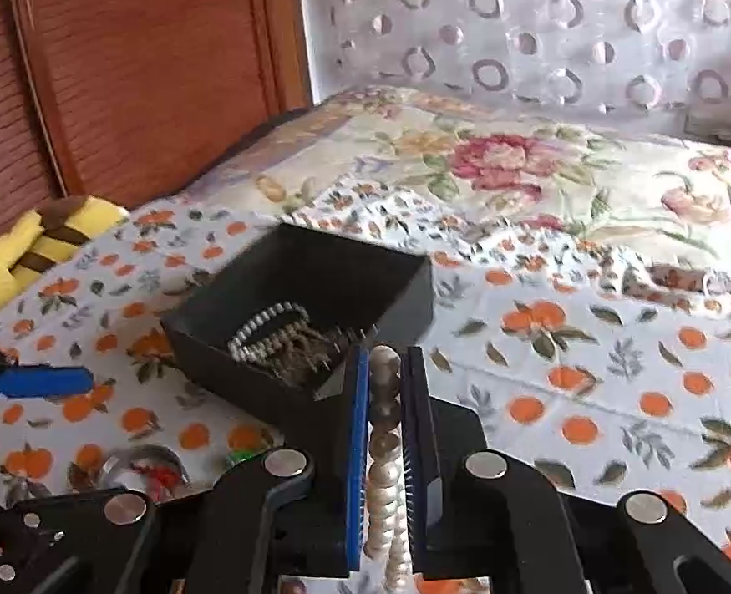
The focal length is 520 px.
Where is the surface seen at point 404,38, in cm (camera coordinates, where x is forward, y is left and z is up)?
(205.9, -16.9, 113.0)

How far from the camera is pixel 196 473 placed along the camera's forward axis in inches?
11.12

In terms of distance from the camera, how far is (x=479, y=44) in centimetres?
192.5

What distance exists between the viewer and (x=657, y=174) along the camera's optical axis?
1.017 meters

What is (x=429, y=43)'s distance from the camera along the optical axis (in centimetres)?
202.2

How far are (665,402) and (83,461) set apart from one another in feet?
1.211

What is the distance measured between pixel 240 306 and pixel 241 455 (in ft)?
0.376

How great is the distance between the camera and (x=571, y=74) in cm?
181.7

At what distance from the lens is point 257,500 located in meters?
0.074

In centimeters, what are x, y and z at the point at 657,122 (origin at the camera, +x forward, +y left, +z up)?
(175.8, -118.5, 68.0)

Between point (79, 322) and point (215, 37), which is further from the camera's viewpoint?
point (215, 37)

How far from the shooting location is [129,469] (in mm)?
284

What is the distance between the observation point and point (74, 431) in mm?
309

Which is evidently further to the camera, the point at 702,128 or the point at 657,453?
the point at 702,128

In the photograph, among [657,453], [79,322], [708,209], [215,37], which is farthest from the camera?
[215,37]

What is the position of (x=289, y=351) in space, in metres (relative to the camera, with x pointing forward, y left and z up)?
(0.349, 0.052, -0.038)

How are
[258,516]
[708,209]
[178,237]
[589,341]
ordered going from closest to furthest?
[258,516] → [589,341] → [178,237] → [708,209]

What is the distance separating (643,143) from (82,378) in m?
1.315

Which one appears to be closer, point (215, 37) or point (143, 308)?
point (143, 308)

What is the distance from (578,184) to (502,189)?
17.4cm

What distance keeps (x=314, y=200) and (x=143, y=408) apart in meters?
0.777

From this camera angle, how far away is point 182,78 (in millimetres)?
1108

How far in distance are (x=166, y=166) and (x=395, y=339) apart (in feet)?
3.376
